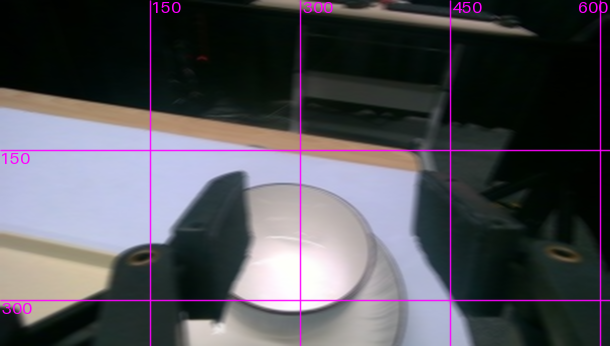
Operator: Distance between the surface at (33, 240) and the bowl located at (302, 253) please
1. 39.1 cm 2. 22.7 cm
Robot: 2
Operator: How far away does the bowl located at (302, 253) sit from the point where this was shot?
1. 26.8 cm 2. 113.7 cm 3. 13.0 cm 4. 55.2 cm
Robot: 1
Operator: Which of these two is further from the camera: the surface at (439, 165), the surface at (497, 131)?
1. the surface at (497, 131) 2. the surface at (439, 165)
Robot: 1
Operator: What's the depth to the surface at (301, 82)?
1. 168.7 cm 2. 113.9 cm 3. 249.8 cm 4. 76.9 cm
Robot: 1
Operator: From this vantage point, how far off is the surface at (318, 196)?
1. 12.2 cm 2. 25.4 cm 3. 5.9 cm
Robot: 2
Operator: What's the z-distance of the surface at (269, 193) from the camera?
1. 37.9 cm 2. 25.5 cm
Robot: 2
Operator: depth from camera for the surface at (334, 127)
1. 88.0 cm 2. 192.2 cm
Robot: 2
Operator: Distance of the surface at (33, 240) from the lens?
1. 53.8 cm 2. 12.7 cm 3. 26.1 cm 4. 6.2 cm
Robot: 3
